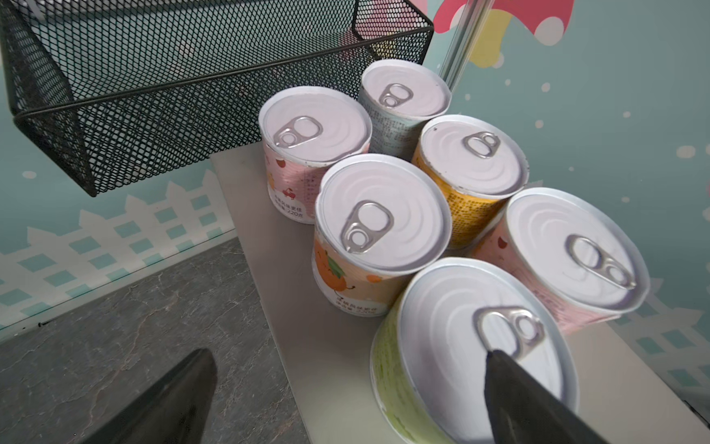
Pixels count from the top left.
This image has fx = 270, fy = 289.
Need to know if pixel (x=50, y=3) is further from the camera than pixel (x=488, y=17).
no
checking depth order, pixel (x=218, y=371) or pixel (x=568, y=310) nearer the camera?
pixel (x=568, y=310)
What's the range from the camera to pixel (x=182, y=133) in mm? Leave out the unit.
225
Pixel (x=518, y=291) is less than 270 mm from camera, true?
yes
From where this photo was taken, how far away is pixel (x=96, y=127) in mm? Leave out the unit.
184
